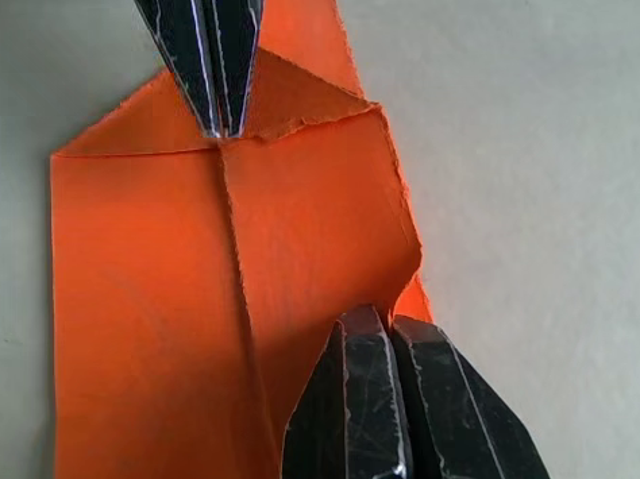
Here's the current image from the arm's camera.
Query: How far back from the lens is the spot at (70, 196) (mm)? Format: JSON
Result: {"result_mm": 113}
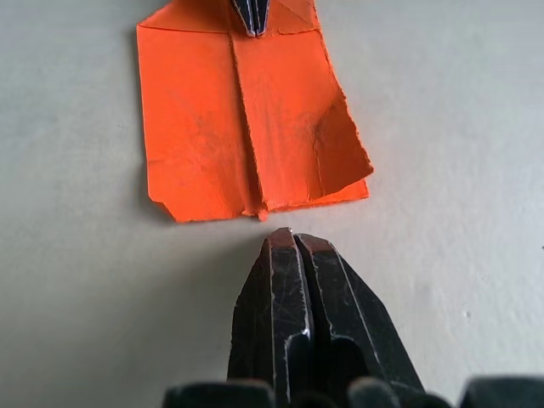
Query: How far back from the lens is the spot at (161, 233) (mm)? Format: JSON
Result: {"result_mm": 104}
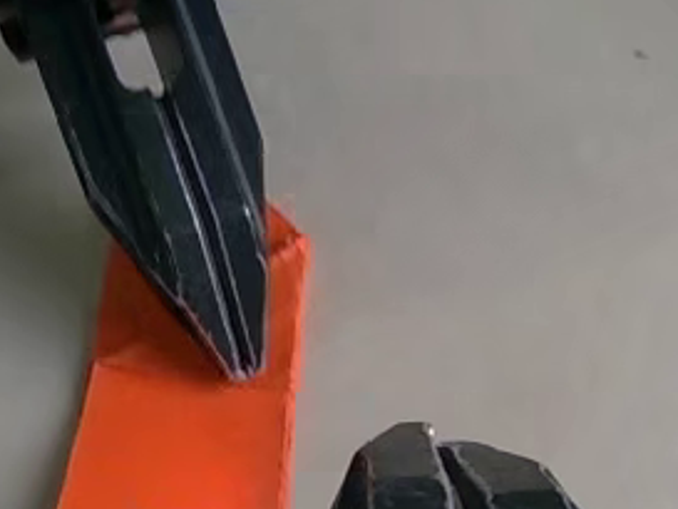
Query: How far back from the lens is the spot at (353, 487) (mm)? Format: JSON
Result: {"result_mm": 78}
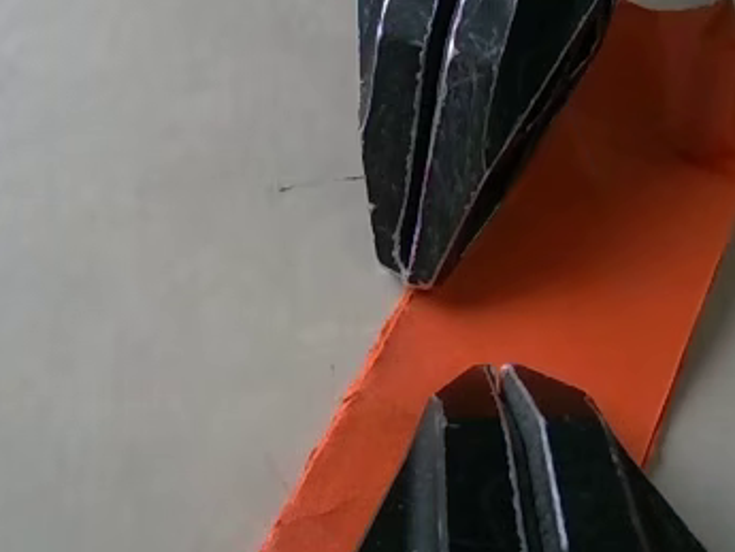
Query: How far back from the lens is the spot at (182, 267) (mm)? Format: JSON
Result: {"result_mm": 120}
